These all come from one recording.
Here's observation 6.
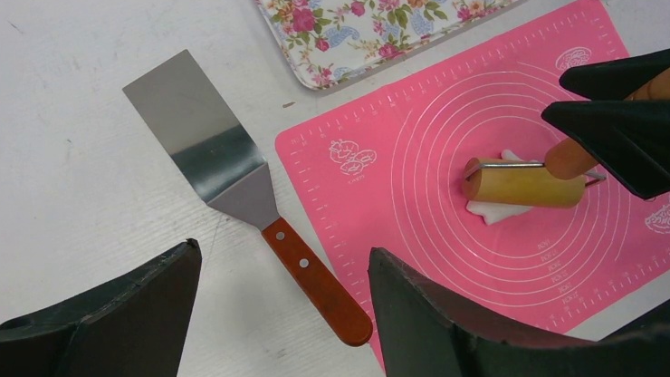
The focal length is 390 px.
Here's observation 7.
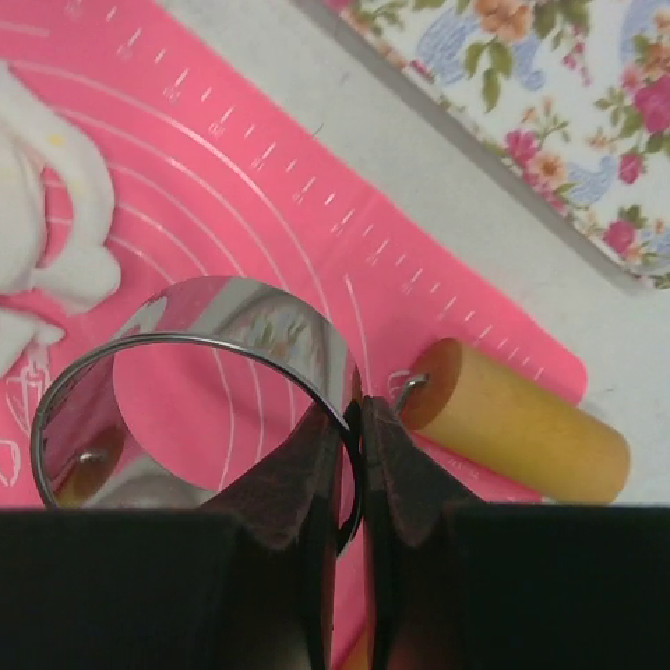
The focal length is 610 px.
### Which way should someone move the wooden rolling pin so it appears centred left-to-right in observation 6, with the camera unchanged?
left

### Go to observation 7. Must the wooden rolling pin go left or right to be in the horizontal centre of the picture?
left

